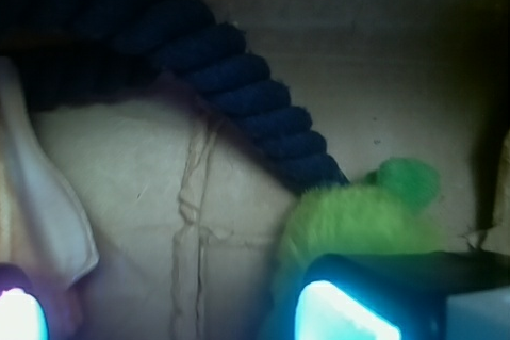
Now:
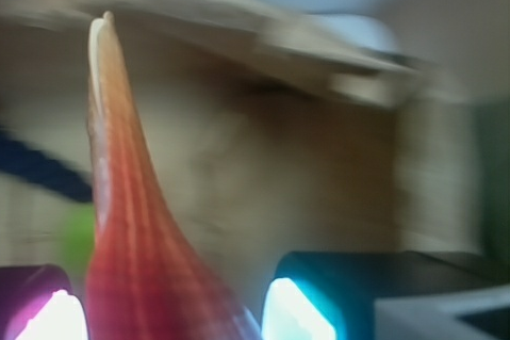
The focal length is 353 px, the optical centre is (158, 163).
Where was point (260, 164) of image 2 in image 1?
out of view
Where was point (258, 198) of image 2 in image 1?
out of view
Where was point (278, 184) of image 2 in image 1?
out of view
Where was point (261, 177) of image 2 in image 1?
out of view
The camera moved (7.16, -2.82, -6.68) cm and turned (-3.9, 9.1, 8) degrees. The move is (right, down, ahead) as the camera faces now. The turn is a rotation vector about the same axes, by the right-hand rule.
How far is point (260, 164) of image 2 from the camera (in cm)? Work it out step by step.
In image 1: out of view, so can't triangulate
Depth ≈ 20.3 cm
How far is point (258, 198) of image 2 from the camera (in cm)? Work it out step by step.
In image 1: out of view, so can't triangulate
Depth ≈ 20.3 cm
